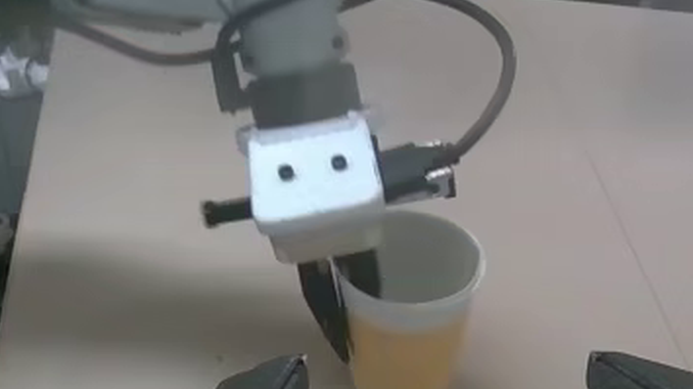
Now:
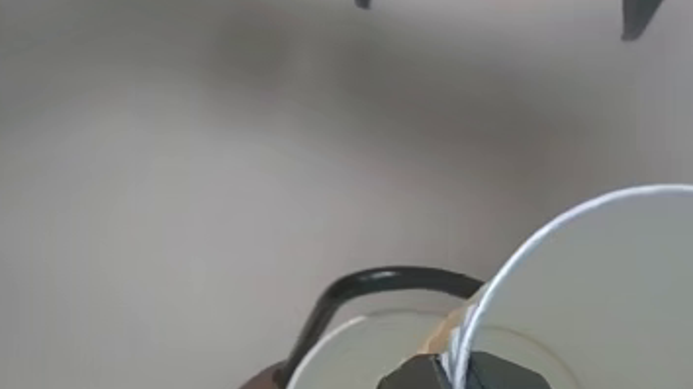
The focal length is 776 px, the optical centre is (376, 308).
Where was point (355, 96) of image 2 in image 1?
[315, 369]
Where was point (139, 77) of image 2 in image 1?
[130, 381]
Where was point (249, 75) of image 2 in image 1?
[223, 365]
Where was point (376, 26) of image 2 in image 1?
hidden
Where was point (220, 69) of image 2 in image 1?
[198, 364]
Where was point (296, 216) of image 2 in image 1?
out of view
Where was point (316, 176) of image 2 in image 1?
out of view
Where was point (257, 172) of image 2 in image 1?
out of view
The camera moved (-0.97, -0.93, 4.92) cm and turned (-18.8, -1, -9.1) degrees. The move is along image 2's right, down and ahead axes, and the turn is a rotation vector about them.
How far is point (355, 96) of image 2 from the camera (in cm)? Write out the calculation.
Same point in image 1: (315, 369)
Lens distortion: small
With the camera's turn undone = (315, 369) rotated by (18.8, 1, 9.1) degrees = (339, 101)
Disparity in x = 339 − 355 = -16 px
Pixels from centre = 339 − 376 = -37 px
Depth = (focal length × move right − pixels from centre × move ahead) / disparity = (776 × (-0.97) − (-37) × 4.92) / (-16) = (-752.72 − (-182.04)) / (-16) = -570.68 / (-16) = 35.7 cm
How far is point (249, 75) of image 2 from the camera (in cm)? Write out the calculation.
Same point in image 1: (223, 365)
Lens distortion: small
With the camera's turn undone = (223, 365) rotated by (18.8, 1, 9.1) degrees = (245, 82)
Disparity in y = 82 − 75 = 7 px, too small to triangulate
Estimated depth ≈ 35.1 cm
